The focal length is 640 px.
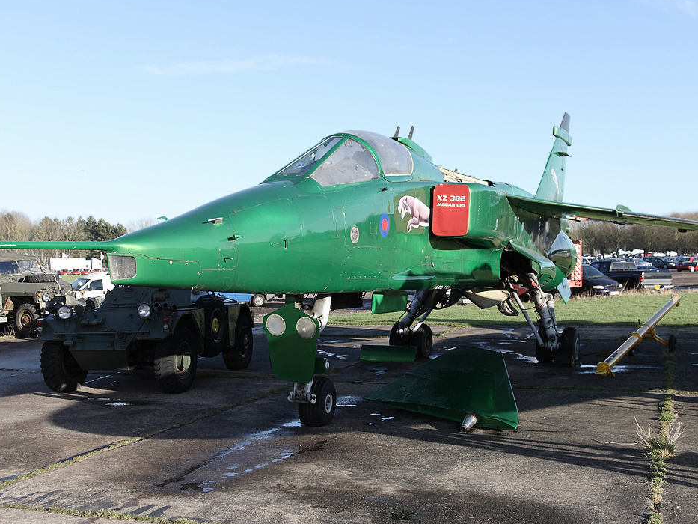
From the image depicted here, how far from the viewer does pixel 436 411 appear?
7.51 m

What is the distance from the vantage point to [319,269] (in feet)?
20.7

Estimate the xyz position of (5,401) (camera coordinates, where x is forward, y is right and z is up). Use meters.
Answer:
(9.20, -4.99, -2.03)

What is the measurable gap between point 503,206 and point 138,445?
5.65 metres

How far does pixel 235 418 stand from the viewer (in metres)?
7.85

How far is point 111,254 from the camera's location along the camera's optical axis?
5.05 metres

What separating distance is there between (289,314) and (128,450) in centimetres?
213

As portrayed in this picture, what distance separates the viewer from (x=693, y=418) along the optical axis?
24.2 ft

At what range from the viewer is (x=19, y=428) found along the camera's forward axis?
7526mm

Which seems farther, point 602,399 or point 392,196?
point 602,399

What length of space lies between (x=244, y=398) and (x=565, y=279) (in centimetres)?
640

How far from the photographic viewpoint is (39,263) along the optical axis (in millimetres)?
21255

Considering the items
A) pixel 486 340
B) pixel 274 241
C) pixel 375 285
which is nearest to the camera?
pixel 274 241

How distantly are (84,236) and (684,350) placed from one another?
217ft

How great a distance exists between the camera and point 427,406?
7578mm

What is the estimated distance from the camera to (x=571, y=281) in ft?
96.6

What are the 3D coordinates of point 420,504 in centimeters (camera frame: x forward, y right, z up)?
(481, 54, -184)

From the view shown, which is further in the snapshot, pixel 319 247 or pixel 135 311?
pixel 135 311

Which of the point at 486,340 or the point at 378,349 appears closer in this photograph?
the point at 378,349

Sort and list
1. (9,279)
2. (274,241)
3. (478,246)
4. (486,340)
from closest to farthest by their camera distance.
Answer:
(274,241)
(478,246)
(486,340)
(9,279)

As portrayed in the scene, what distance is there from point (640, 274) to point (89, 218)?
6461 cm

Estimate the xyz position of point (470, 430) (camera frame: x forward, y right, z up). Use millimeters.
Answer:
(7130, 1360, -1885)

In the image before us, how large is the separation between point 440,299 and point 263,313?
14582mm
